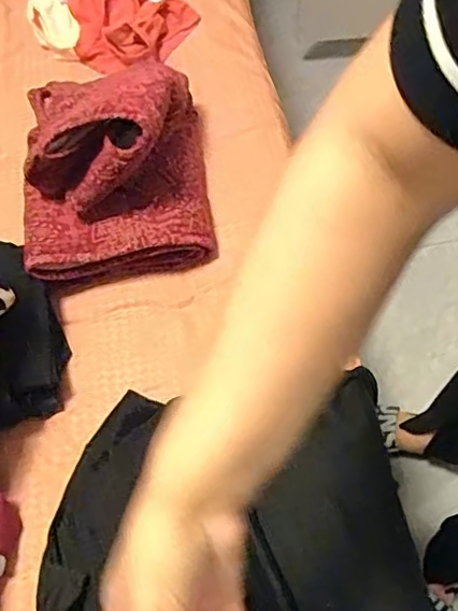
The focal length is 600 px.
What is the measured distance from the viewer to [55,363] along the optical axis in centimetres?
75.8

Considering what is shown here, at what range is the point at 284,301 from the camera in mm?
294

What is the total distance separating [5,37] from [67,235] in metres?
0.583

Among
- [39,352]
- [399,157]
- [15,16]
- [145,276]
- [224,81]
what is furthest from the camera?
[15,16]

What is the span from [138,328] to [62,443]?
0.174m

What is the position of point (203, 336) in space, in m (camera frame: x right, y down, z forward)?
(-0.033, 0.040, 0.774)

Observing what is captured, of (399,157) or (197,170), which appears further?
(197,170)

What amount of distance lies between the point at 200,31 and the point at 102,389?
25.89 inches

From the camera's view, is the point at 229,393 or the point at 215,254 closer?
the point at 229,393

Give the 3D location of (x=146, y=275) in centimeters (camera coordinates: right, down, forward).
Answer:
(-11.3, -4.0, 82.7)

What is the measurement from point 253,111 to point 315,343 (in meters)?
0.739

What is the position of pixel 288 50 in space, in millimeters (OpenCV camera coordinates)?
(170, -728, 1743)

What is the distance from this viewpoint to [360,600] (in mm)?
620

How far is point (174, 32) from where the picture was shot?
3.446 feet

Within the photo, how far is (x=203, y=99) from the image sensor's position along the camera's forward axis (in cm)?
97.0

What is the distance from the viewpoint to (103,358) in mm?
776

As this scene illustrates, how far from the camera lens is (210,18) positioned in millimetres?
1065

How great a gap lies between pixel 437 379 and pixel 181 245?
795 mm

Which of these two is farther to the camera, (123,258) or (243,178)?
(243,178)

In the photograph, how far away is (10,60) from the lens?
1.097 m

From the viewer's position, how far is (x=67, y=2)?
106.3 cm

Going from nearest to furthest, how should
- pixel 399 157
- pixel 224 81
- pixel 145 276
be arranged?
pixel 399 157 → pixel 145 276 → pixel 224 81

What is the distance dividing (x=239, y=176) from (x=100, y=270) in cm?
25.5
